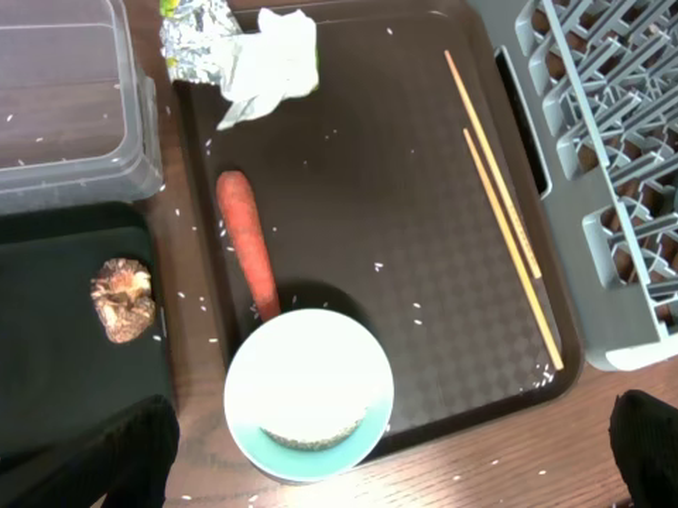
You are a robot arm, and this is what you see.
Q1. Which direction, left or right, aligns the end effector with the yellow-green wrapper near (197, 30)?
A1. Left

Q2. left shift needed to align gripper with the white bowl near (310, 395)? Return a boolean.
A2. True

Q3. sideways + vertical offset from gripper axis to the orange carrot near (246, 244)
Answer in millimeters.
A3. 117 mm left; 81 mm down

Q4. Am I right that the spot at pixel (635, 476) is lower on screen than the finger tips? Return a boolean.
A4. True

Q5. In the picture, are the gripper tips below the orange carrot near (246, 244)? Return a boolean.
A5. True

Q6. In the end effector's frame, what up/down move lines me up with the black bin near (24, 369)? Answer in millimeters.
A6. 153 mm down

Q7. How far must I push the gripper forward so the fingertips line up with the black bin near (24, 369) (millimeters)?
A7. 194 mm

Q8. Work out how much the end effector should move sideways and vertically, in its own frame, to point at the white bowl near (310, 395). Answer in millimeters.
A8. 67 mm left; 189 mm down

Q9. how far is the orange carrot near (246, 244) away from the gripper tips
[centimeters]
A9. 29.6 cm

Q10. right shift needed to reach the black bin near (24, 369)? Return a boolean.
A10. False

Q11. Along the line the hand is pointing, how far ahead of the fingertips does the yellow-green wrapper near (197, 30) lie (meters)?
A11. 0.334 m

